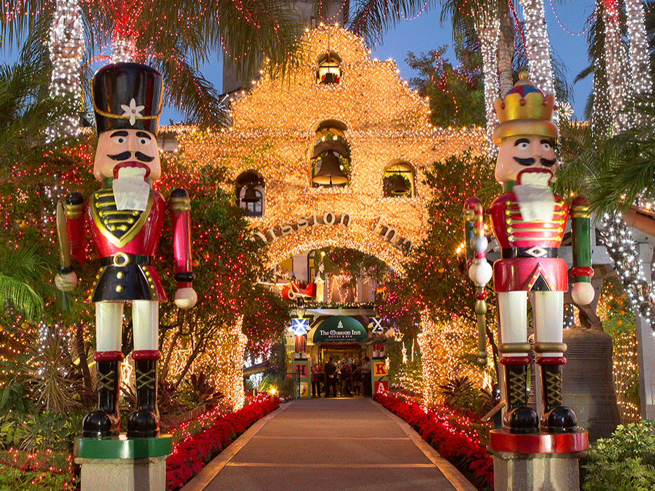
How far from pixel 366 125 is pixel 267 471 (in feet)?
25.2

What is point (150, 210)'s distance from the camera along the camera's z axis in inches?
205

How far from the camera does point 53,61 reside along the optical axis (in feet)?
30.0

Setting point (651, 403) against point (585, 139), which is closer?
point (585, 139)

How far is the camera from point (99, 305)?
5188 mm

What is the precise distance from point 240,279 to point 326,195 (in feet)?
11.7

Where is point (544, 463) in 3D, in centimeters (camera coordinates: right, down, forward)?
(161, 161, 479)

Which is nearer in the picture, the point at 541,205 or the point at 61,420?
the point at 541,205

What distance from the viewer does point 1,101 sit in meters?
5.06

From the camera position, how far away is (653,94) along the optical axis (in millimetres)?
4820

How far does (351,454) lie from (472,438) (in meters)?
1.51

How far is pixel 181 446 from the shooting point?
7.32 meters

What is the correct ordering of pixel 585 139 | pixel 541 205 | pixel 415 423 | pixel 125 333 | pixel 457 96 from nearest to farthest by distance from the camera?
1. pixel 541 205
2. pixel 585 139
3. pixel 125 333
4. pixel 415 423
5. pixel 457 96

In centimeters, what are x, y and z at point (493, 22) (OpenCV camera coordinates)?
(282, -380, 1102)

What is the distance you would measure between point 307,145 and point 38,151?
23.8 feet

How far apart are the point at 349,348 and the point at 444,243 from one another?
83.1 feet

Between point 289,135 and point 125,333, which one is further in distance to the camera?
point 289,135

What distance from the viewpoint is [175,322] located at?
398 inches

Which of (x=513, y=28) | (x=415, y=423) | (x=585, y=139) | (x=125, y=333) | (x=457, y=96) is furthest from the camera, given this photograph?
(x=457, y=96)

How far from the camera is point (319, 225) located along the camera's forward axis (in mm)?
12617

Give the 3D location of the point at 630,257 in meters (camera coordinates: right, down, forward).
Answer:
(3.89, 0.15, 8.31)

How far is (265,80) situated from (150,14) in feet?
11.4

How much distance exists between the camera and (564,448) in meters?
4.77
